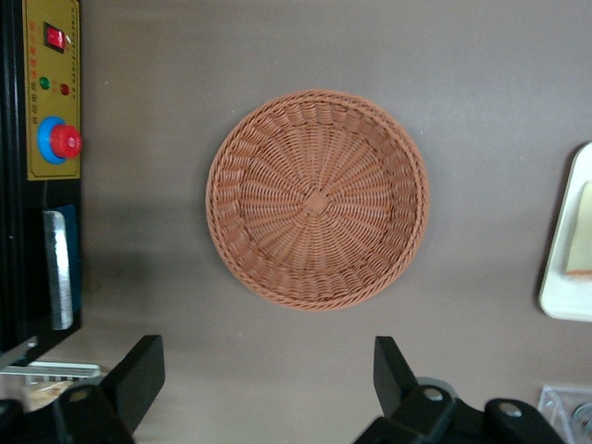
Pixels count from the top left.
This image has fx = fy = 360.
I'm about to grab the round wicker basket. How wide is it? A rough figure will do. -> Somewhere near 29cm.
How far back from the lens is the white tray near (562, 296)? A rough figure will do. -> 55cm.
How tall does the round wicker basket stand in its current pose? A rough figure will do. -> I'd say 6cm.
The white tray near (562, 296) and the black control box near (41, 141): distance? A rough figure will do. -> Looks like 75cm.
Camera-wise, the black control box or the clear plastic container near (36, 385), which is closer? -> Pretty sure it's the black control box.
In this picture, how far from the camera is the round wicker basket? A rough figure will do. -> Around 51cm.
